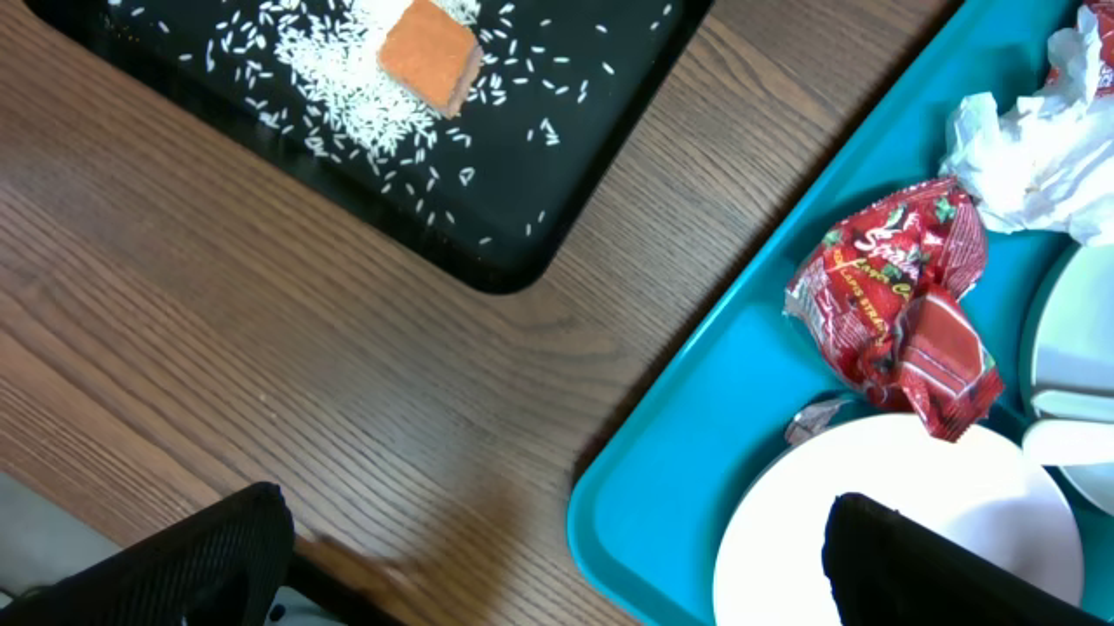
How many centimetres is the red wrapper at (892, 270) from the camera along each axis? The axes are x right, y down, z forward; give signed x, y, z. (15.9, -2.1, 26.9)
